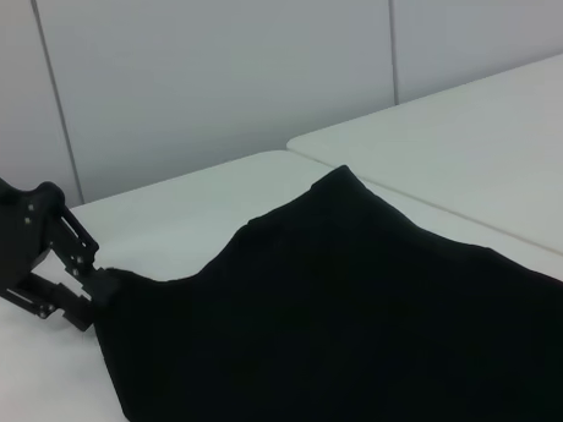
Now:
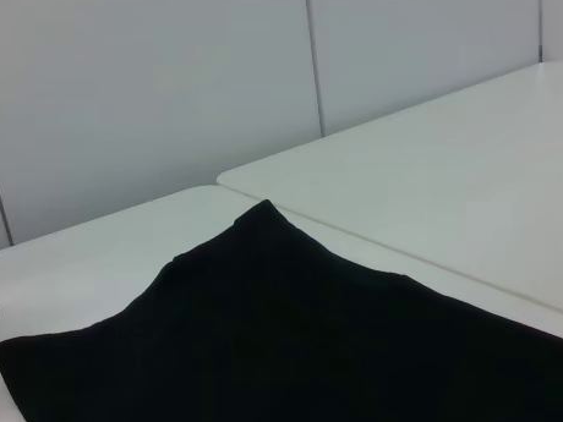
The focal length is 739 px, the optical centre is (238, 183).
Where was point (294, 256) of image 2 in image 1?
[371, 223]
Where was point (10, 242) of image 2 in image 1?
[81, 198]
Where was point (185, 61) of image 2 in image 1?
[260, 23]
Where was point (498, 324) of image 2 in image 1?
out of view
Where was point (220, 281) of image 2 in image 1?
[296, 246]
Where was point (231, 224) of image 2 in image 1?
[308, 189]
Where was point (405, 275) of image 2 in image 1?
[489, 248]
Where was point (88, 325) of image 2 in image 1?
[166, 281]
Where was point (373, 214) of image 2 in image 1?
[453, 185]
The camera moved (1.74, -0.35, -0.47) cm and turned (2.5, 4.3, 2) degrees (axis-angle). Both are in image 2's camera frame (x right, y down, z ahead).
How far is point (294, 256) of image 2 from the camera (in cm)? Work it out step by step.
Match in image 1: (371, 223)
Lens distortion: small
Corrected for the turn = (371, 223) rotated by (-2.5, -4.3, -2) degrees = (317, 251)
Disparity in x = 317 − 294 = 23 px
Pixels from centre = 317 − 238 = 79 px
Depth = (focal length × move right − pixels from centre × move ahead) ÷ disparity = (739 × 1.74 − 79 × (-0.47)) ÷ 23 = (1285.86 − (-37.13)) ÷ 23 = 1322.99 ÷ 23 = 57.5 cm
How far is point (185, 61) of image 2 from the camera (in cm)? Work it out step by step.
Match in image 1: (260, 23)
Lens distortion: small
Corrected for the turn = (260, 23) rotated by (-2.5, -4.3, -2) degrees = (200, 57)
Disparity in x = 200 − 185 = 15 px
Pixels from centre = 200 − 238 = -38 px
Depth = (focal length × move right − pixels from centre × move ahead) ÷ disparity = (739 × 1.74 − (-38) × (-0.47)) ÷ 15 = (1285.86 − 17.86) ÷ 15 = 1268 ÷ 15 = 84.5 cm
